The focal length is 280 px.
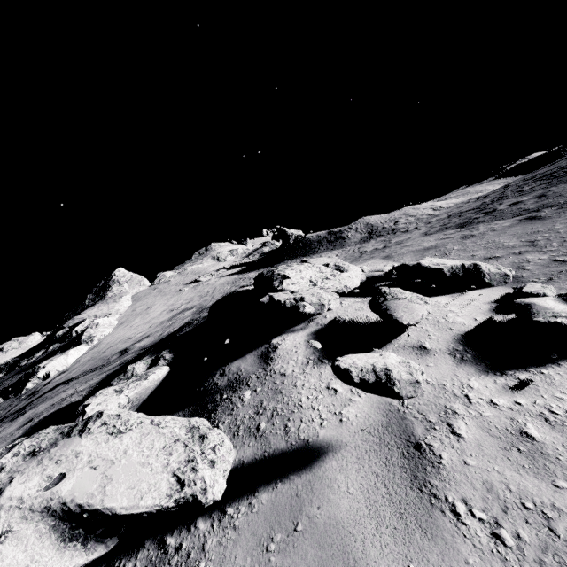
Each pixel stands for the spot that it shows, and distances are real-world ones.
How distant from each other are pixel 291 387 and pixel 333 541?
1594 millimetres

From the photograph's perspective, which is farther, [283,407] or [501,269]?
[501,269]

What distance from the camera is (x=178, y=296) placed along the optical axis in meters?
34.9

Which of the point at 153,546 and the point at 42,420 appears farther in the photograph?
the point at 42,420

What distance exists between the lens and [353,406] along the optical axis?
266cm

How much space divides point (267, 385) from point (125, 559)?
1.85 m

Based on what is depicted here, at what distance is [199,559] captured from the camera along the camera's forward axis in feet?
6.31

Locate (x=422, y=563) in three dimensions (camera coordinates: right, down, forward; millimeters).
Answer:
(713, 1441, 1457)

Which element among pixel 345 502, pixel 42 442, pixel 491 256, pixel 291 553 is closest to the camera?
pixel 42 442

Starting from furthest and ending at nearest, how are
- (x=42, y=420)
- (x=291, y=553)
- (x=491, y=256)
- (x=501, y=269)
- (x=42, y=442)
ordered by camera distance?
1. (x=42, y=420)
2. (x=491, y=256)
3. (x=501, y=269)
4. (x=291, y=553)
5. (x=42, y=442)

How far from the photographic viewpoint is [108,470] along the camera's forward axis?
1405 millimetres

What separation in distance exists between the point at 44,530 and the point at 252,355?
3151mm

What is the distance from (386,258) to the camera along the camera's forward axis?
406 inches

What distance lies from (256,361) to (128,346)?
733 inches

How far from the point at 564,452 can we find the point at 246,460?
90.0 inches

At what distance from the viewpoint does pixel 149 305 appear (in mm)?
33938

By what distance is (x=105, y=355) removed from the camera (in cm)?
1952

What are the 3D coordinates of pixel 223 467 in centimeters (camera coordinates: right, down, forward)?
(-31, 96, 148)

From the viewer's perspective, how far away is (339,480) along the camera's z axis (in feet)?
6.57

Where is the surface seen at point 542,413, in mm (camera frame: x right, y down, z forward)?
(1892, 948, 2070)

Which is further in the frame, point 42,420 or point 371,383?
point 42,420

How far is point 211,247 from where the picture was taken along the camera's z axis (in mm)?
64250

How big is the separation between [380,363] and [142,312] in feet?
110
